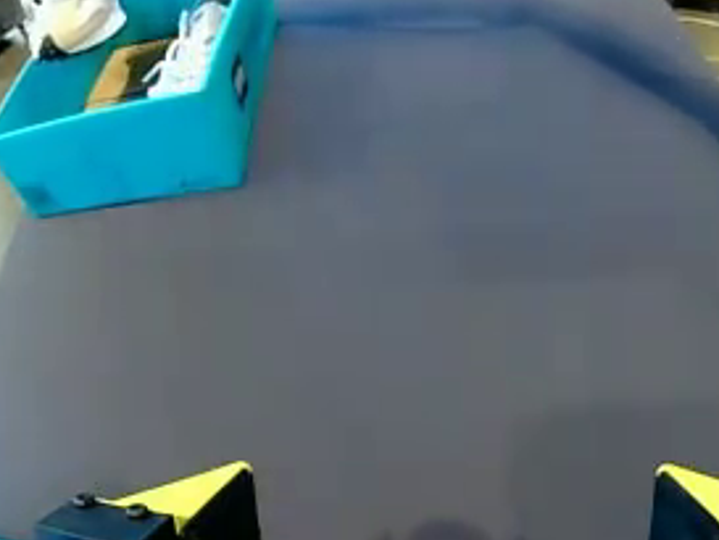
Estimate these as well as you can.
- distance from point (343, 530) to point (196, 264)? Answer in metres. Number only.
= 0.304
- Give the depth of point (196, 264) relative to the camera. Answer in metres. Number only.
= 0.563
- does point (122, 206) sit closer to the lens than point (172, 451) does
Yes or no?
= No.
